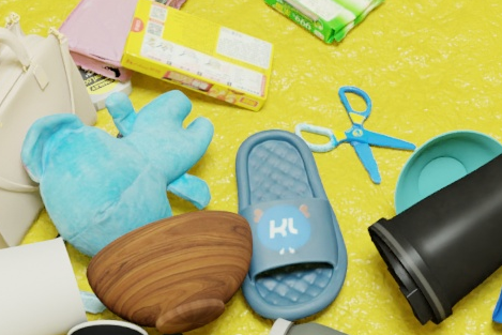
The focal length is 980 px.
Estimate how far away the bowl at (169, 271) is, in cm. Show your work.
Edge pixels: (86, 271), (248, 271)
Real size across the view: about 13.8 cm
Size in the image = 248 - 86 = 162 px
Depth = focal length * real size / size in the image = 980 * 13.8 / 162 = 83.5 cm
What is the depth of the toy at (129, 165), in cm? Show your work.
Edge pixels: (42, 200), (212, 124)
Real size across the view: about 17.5 cm
Size in the image = sqrt((212 - 42)^2 + (200 - 124)^2) = 186 px
Depth = focal length * real size / size in the image = 980 * 17.5 / 186 = 92.2 cm
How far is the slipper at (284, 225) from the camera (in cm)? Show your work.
Edge pixels: (285, 130), (296, 322)
Real size across the view: about 18.1 cm
Size in the image = sqrt((296 - 285)^2 + (322 - 130)^2) = 192 px
Depth = focal length * real size / size in the image = 980 * 18.1 / 192 = 92.4 cm
